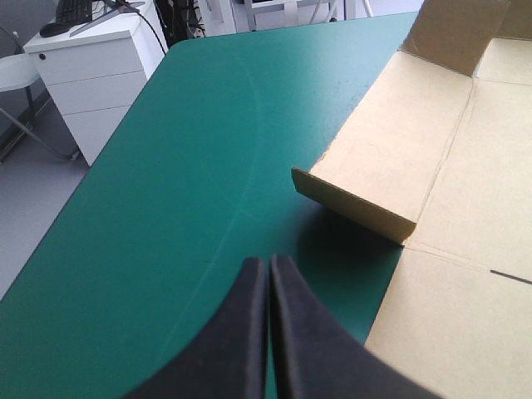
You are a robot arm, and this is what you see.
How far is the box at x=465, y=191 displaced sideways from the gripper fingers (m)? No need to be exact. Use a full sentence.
Compared with the fingertips, the box at x=465, y=191 sits off to the side by 0.18 m right.
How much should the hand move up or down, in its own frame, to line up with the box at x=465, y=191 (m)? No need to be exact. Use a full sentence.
The TCP, moving up or down in the gripper's own frame to center on the box at x=465, y=191, needs to go 0.07 m down.
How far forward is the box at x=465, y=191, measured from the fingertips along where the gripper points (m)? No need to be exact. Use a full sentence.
Ignoring sideways offset, the box at x=465, y=191 is ahead of the fingertips along the tool axis by 0.23 m.
